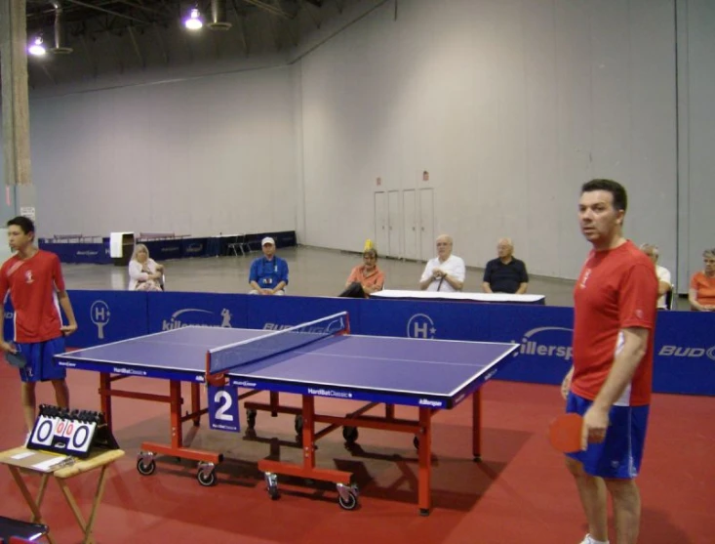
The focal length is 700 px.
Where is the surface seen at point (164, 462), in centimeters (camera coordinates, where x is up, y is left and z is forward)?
(-151, 153, 556)

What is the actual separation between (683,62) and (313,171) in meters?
16.1

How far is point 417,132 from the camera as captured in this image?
19.2 m

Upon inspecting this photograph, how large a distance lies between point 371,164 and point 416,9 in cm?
503

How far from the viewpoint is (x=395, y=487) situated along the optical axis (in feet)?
16.1

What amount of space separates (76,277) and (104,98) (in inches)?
538

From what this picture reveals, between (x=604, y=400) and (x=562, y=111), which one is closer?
(x=604, y=400)

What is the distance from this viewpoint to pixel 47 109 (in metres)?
31.9

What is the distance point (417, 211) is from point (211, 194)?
1184cm

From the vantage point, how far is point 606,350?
3.06m

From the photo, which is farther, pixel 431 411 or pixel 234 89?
pixel 234 89

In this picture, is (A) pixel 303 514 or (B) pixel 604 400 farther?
(A) pixel 303 514

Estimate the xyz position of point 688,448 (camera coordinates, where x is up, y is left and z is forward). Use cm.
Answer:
(-139, -260, 551)

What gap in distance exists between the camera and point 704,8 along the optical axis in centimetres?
1100

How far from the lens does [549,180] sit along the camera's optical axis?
563 inches

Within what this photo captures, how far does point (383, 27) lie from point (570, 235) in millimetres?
9776

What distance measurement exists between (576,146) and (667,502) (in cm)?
1009

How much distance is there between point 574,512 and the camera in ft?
14.3

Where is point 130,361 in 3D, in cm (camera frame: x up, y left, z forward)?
(-66, 167, 516)

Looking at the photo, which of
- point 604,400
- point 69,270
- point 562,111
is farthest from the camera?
point 69,270

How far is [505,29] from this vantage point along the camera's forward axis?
1534cm

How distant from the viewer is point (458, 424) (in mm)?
6355

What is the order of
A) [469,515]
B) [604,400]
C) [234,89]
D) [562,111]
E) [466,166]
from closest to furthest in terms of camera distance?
[604,400]
[469,515]
[562,111]
[466,166]
[234,89]
